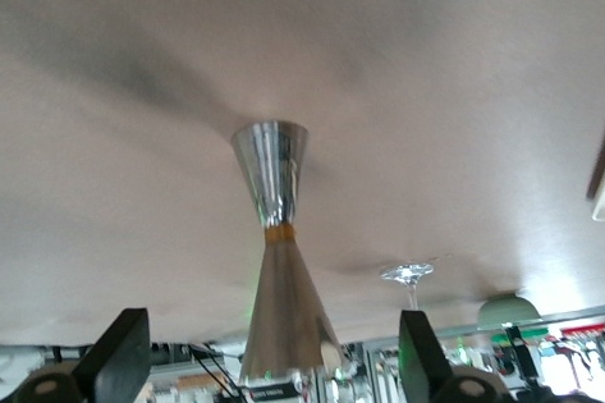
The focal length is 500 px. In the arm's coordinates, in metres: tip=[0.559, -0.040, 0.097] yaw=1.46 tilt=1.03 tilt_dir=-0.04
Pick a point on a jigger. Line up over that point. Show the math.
Jigger: pixel (274, 253)
Where the gripper would land: (248, 86)
Offset right in the image ≈ 0.002 m
Offset up in the image ≈ -0.050 m
Image right, in the arm's axes = (cos(yaw), sin(yaw)) = (cos(1.46), sin(1.46)) = (0.111, 0.994)
Image up, in the arm's axes = (-sin(yaw), cos(yaw)) = (-0.994, 0.111)
Move = offset right × image right + offset up × image up = 0.002 × (0.111, 0.994) + (-0.050) × (-0.994, 0.111) = (0.050, -0.004) m
Target = tip + move = (0.559, -0.040) + (0.050, -0.004) = (0.609, -0.044) m
Distance to move = √(0.050² + (-0.004)²) = 0.050 m
Lined up before moving (within 0.02 m)? 0.050 ≥ 0.02, so no
